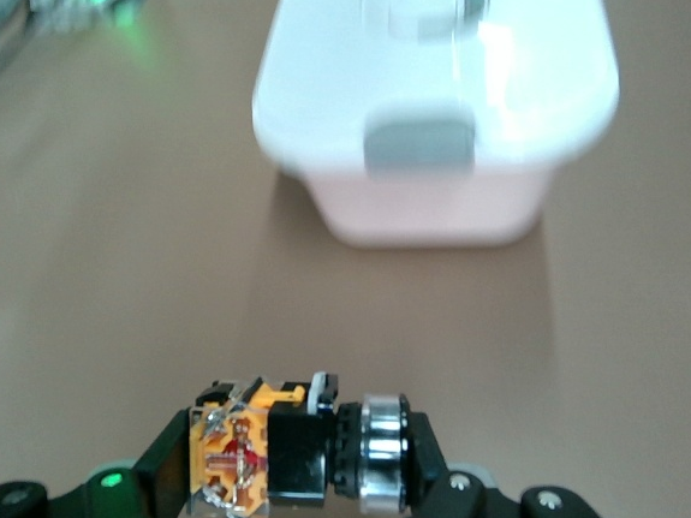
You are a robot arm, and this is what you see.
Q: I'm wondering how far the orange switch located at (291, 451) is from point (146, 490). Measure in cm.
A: 3.9
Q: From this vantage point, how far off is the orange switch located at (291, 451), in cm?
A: 13.3
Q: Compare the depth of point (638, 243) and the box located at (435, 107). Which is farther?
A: point (638, 243)
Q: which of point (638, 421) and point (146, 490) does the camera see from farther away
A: point (638, 421)
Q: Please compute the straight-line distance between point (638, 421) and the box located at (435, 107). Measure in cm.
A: 25.0
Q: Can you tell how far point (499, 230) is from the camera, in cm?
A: 38.3
